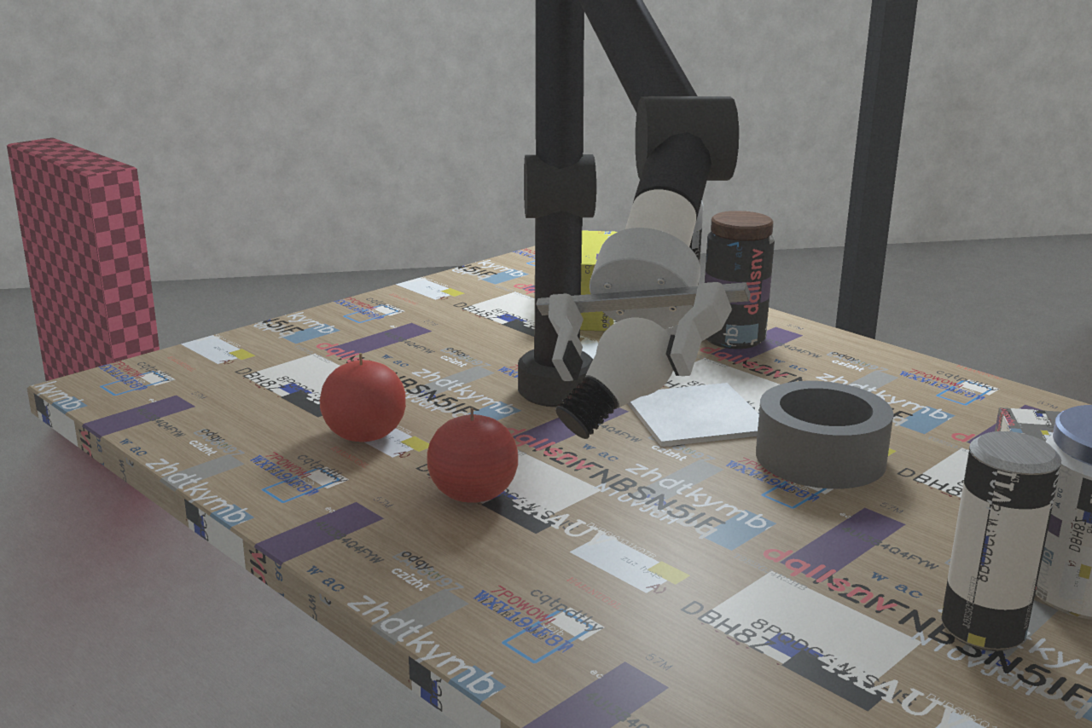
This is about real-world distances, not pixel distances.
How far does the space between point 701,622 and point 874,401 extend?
30.8 centimetres

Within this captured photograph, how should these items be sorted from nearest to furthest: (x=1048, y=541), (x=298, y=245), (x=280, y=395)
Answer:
(x=1048, y=541), (x=280, y=395), (x=298, y=245)

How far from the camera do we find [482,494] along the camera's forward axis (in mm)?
900

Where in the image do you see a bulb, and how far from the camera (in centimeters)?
(618, 374), 65.3 centimeters

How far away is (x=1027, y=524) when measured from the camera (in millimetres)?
715

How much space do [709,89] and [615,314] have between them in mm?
3048

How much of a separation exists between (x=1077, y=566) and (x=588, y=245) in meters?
0.665

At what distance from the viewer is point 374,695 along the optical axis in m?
1.766

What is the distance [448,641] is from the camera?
2.488 feet

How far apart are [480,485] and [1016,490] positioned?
0.380 metres

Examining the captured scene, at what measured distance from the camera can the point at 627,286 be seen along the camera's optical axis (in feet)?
2.307

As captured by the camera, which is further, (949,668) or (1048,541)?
(1048,541)

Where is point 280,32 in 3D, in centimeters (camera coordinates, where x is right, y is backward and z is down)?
(-74.6, -332.1, -93.0)

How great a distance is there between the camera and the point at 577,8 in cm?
99.3

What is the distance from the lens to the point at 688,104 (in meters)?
0.772

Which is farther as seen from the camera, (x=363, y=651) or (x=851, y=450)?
(x=851, y=450)

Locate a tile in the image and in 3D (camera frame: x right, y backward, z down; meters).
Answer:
(696, 414), at (0.136, -1.067, 0.046)

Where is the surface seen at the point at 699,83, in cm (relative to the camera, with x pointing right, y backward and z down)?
(47.0, -361.4, -85.9)

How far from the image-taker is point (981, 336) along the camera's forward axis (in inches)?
124.74
